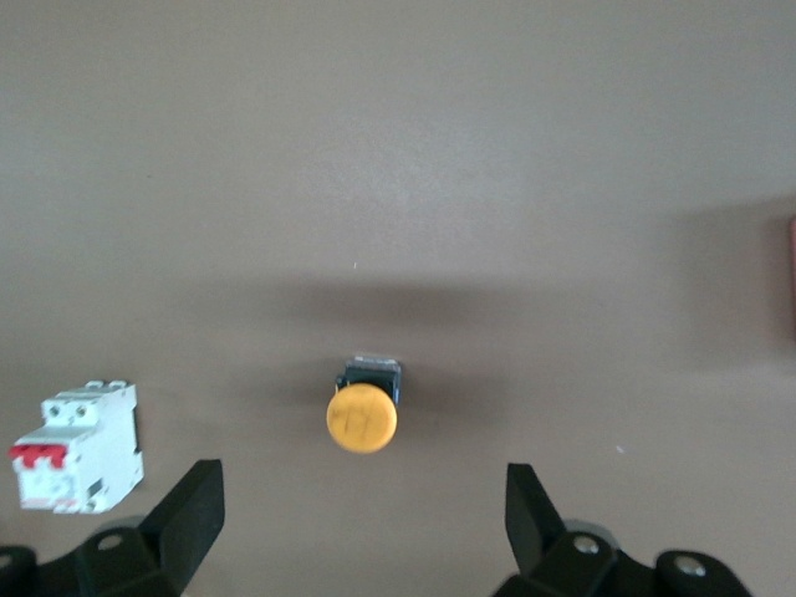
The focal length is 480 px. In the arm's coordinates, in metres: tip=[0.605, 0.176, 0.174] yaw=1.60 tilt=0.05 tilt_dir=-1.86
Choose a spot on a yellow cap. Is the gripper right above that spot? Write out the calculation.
Yellow cap: pixel (361, 416)
Spot straight below the gripper: (392, 368)
Offset right in the picture ≈ -0.015 m
Offset up in the picture ≈ -0.014 m
Picture right, in the arm's axes = (cos(yaw), sin(yaw)) = (cos(1.60), sin(1.60)) = (-0.029, 1.000)
Picture up, in the arm's axes = (-sin(yaw), cos(yaw)) = (-1.000, -0.029)
Move = offset right · picture right + offset up · picture up = -0.015 · (-0.029, 1.000) + (-0.014) · (-1.000, -0.029) = (0.014, -0.015) m
Target = tip + move = (0.605, 0.176) + (0.014, -0.015) = (0.619, 0.161) m
Distance to move = √(0.014² + (-0.015)²) = 0.021 m
Lined up (within 0.02 m)? 0.021 ≥ 0.02, so no
